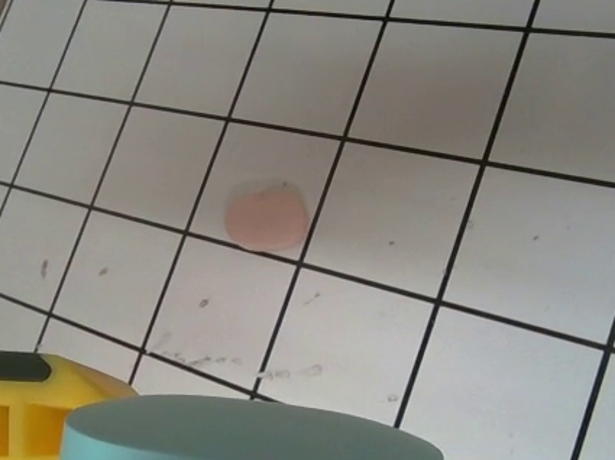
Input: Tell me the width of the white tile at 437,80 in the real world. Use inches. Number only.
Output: 3.6
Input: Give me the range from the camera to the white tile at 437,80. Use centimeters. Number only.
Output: 40.6
